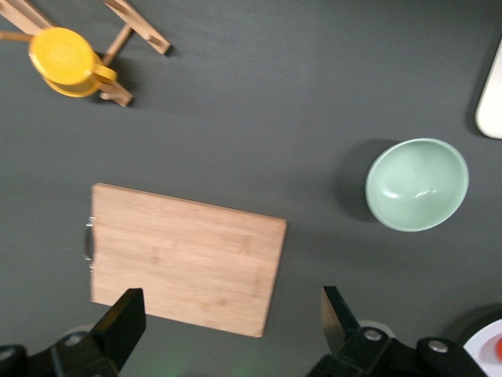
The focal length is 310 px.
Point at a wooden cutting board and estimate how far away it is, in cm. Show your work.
Pixel: (202, 261)
Opposite edges: (94, 243), (275, 279)
Size in the image = √((275 - 94)² + (279 - 243)²) = 185 px
Real size ≈ 33.1 cm
Distance from the camera = focal length · real size / size in the image = 310 · 33.1 / 185 = 55.5 cm
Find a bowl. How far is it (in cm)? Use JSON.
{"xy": [417, 181], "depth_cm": 46.5}
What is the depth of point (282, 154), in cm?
48.1
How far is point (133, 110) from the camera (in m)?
0.483
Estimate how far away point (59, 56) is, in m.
0.365
